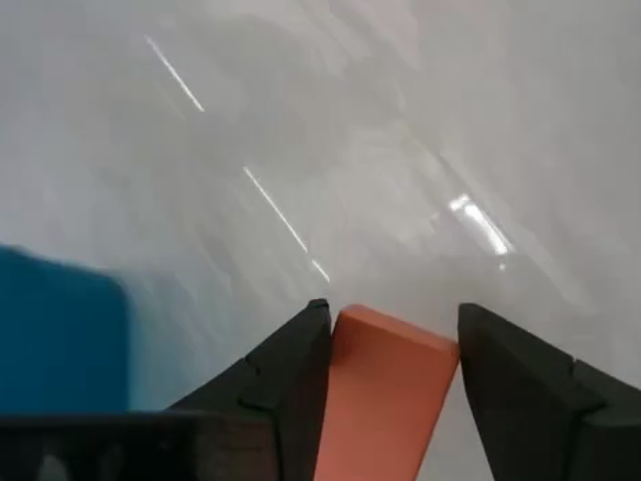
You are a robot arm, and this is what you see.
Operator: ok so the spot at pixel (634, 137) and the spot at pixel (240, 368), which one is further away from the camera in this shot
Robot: the spot at pixel (634, 137)
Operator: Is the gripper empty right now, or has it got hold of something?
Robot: It appears to have something held between its two fingers.
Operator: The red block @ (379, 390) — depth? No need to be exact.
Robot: roughly 10 cm
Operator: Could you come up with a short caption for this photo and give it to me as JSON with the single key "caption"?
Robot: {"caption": "A black gripper holds an orange block above a shiny pale surface, with a blue object at the left"}
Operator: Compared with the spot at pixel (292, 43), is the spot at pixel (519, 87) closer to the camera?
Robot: yep
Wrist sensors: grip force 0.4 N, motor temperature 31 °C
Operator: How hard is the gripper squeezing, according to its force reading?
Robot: 0.4 N
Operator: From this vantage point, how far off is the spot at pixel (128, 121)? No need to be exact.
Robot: roughly 20 cm
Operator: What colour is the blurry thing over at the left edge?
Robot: Blue
